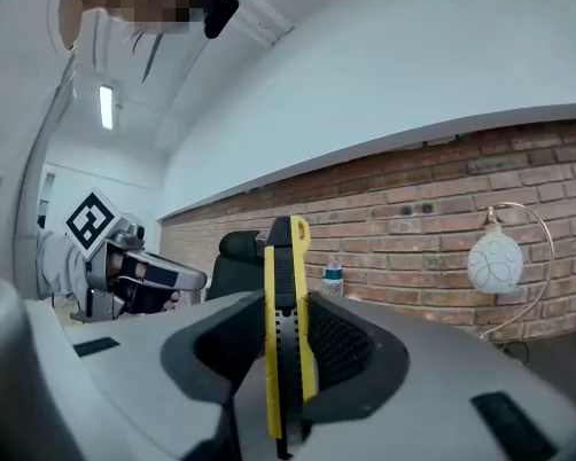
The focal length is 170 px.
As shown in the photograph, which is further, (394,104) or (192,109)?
(192,109)

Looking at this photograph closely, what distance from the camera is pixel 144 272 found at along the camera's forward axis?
17.0 centimetres

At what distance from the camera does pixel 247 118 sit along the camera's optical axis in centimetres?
106.6

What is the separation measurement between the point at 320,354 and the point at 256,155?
3.238 feet

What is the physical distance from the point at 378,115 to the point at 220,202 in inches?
52.50

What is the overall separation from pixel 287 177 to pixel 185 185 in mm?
1622

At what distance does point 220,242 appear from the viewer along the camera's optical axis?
1.042m

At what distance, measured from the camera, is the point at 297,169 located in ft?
2.480

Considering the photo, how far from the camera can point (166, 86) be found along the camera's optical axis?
165.9cm

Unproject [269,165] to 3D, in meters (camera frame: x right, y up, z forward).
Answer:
(-0.097, 0.326, 0.829)

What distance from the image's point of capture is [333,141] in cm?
58.9

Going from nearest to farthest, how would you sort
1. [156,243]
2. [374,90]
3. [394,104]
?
[394,104], [374,90], [156,243]

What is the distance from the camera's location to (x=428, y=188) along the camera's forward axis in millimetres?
477

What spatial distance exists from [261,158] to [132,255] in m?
0.831

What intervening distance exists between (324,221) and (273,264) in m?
0.654

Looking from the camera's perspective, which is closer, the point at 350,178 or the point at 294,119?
the point at 350,178

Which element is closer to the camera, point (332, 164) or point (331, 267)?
point (331, 267)

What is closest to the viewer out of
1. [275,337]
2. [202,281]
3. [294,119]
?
[275,337]

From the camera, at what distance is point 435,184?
0.461m

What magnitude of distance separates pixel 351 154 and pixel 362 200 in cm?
18.4

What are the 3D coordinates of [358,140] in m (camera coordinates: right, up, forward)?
(0.245, 0.306, 0.520)

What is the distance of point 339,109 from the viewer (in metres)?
0.577

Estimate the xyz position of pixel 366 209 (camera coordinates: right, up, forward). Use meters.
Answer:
(0.301, 0.077, 0.624)
